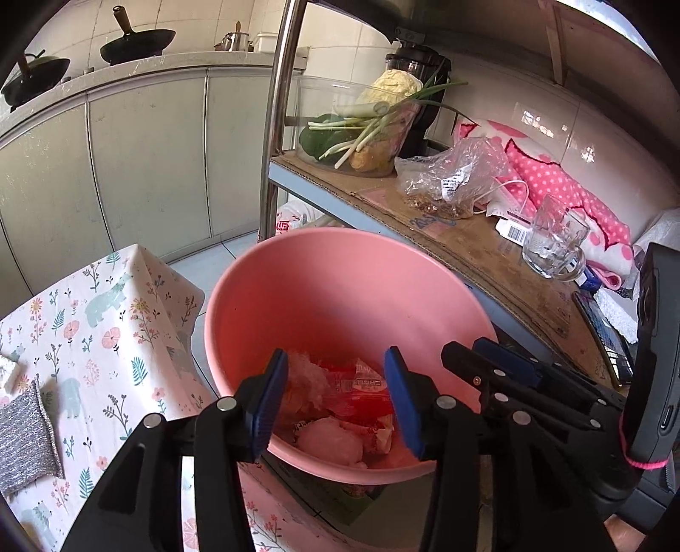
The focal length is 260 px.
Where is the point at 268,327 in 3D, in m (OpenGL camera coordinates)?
(-0.072, -0.040, -0.263)

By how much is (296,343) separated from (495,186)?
0.351m

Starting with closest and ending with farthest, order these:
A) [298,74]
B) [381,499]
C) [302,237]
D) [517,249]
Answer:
[302,237] → [381,499] → [517,249] → [298,74]

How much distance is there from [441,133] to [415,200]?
379 millimetres

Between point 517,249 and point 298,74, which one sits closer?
point 517,249

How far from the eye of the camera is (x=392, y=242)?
0.260m

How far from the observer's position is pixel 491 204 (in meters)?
0.367

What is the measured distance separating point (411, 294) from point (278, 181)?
33.2 centimetres

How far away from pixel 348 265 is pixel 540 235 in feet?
0.825

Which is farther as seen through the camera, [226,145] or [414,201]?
[226,145]

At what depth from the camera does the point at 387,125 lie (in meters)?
0.346

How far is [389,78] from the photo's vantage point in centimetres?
31.9

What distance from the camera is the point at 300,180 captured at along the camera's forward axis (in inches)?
15.82

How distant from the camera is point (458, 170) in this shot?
27.0 centimetres

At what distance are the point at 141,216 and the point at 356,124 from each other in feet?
2.536

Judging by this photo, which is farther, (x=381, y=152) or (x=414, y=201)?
(x=381, y=152)

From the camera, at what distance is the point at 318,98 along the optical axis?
327 mm

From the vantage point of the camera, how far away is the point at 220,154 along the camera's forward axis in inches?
30.30

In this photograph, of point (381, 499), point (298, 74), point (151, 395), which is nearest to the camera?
point (151, 395)

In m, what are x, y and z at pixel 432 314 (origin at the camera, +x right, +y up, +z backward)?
(0.099, -0.027, -0.265)

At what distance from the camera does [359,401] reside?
0.926ft

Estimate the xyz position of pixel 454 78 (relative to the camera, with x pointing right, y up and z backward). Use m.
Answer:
(0.290, 0.526, -0.448)

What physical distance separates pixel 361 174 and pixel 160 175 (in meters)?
0.695
